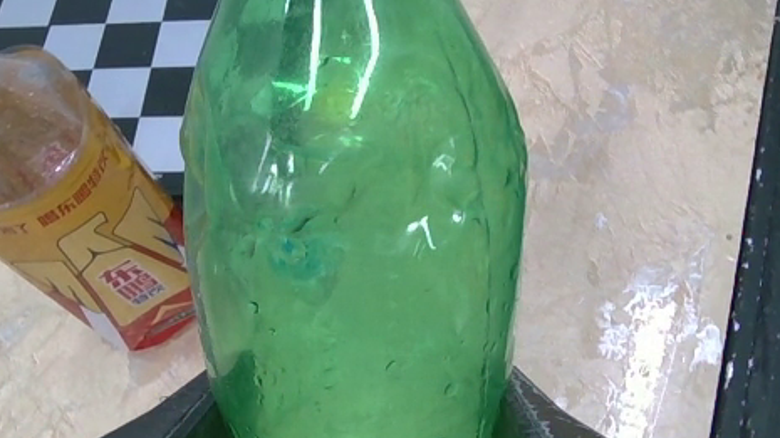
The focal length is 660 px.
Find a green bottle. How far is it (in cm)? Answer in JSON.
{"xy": [356, 153], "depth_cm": 8.5}
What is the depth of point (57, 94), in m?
0.211
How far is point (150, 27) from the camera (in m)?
0.392
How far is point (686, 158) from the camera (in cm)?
35.8
